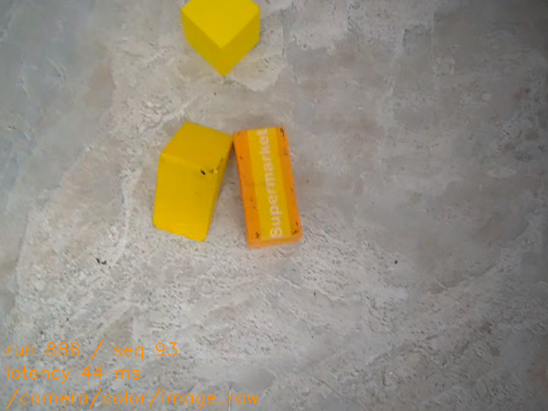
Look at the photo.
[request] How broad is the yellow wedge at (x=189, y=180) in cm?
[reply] 3 centimetres
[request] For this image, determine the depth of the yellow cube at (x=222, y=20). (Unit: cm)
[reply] 26 centimetres
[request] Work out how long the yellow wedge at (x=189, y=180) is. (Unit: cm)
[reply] 6 centimetres
